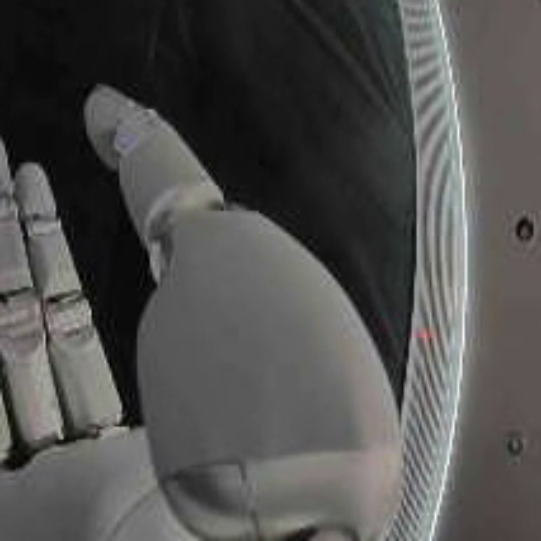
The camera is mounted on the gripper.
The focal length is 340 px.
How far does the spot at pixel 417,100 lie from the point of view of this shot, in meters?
I'd say 1.474 m.
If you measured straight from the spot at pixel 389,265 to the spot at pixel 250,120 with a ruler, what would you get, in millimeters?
Estimated: 724 mm.
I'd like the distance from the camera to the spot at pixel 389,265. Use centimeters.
It's 129.8 cm away.
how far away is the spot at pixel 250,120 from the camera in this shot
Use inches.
Around 33.2 in.
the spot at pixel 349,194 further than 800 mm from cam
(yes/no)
Yes
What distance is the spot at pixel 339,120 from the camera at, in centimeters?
Its depth is about 109.7 cm.
